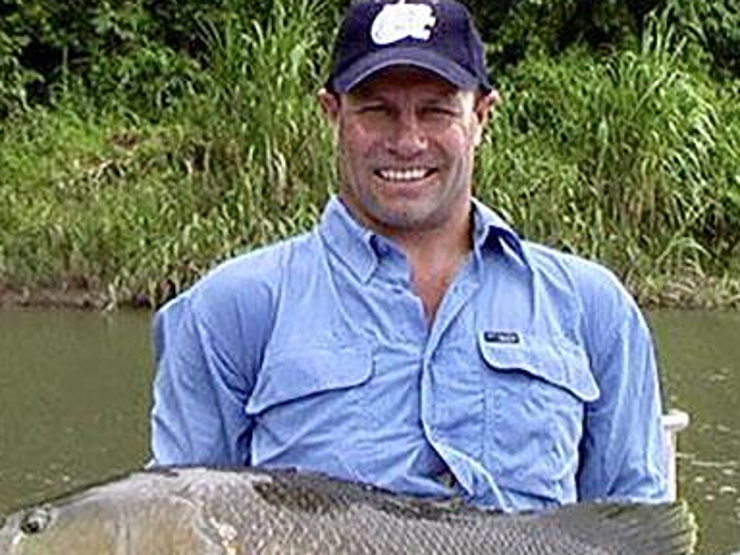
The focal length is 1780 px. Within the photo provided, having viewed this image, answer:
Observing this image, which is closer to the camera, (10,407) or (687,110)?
(10,407)

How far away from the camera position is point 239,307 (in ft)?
8.74

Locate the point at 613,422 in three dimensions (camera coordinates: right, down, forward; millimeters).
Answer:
(379, 226, 2756)

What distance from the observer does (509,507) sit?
2.62 meters

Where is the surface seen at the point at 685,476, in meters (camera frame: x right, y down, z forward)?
(1.99, 1.26, 11.16)

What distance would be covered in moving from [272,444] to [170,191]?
16.2 metres

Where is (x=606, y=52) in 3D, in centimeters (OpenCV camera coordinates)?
(326, -310, 2464)

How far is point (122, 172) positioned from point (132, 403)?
23.0 ft

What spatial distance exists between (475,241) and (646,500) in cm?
48

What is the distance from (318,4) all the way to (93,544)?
67.2 feet

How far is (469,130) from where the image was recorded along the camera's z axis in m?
2.73

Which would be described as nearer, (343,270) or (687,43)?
(343,270)

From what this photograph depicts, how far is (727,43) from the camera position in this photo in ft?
87.2

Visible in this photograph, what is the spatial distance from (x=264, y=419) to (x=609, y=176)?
59.2 feet

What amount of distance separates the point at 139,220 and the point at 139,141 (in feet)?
5.91

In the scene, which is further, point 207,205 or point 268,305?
point 207,205

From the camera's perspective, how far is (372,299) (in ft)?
8.72

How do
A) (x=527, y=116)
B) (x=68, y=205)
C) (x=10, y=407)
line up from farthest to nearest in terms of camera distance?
(x=527, y=116) → (x=68, y=205) → (x=10, y=407)

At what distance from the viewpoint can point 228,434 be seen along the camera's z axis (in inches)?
106

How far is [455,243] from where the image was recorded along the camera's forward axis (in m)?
2.75

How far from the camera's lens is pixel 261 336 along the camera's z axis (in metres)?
2.65

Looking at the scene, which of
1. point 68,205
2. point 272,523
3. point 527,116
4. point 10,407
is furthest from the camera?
point 527,116

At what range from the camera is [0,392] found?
13021mm
